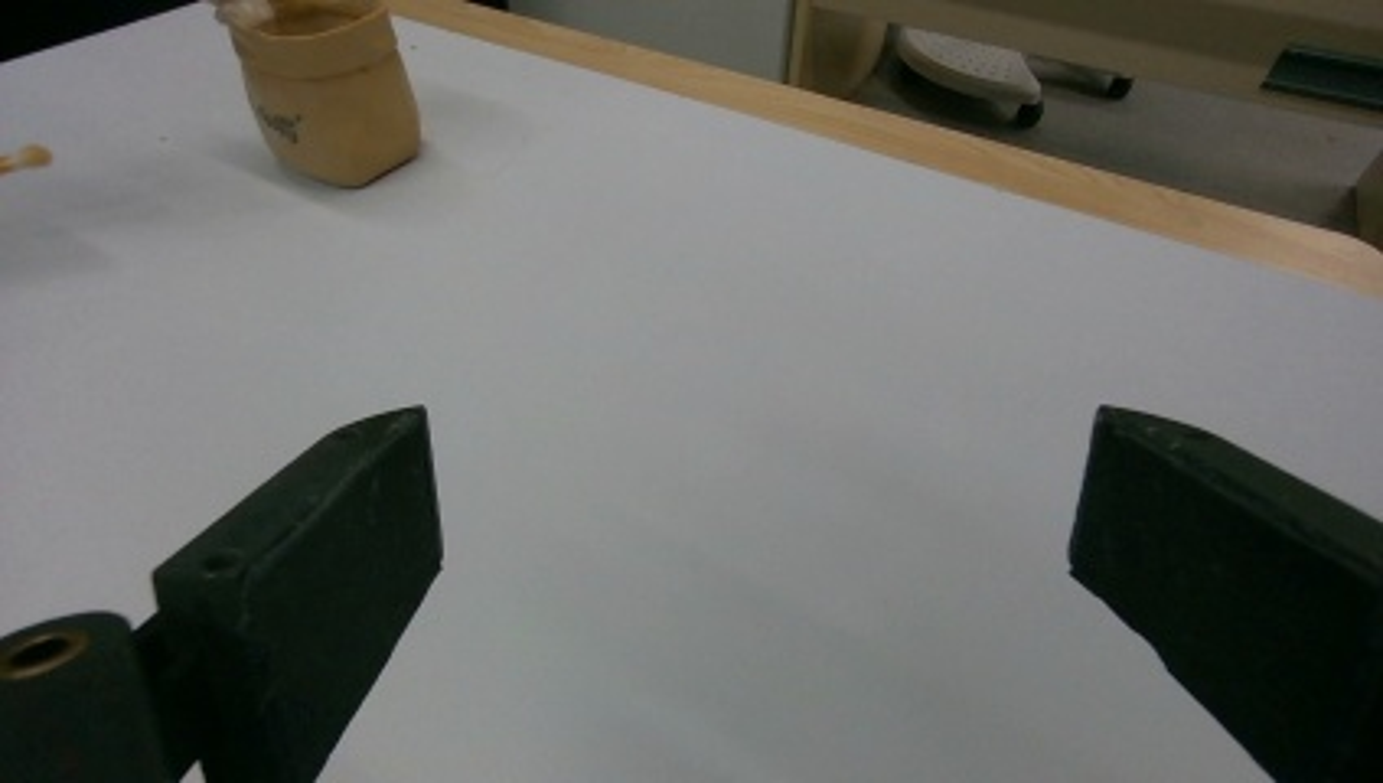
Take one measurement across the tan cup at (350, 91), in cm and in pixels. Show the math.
Real size ≈ 7.5 cm
Edges: (257, 117), (405, 76)
Size in the image = √((405 − 257)² + (117 − 76)²) = 154 px
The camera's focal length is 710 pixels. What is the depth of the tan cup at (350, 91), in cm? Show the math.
Depth = focal length × real size / size in the image = 710 × 7.5 / 154 = 34.6 cm
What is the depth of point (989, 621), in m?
0.209
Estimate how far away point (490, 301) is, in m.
0.306
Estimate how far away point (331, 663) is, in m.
0.068
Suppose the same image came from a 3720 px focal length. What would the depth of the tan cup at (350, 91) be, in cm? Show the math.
Depth = focal length × real size / size in the image = 3720 × 7.5 / 154 = 181.2 cm
